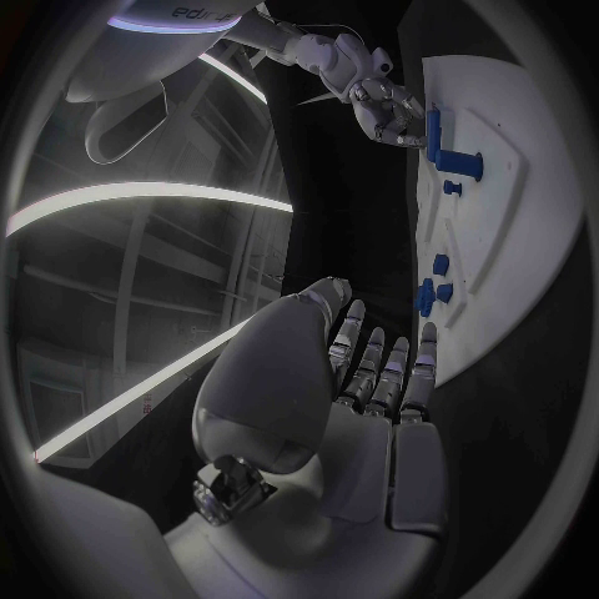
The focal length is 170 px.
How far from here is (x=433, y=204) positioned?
19.2 cm
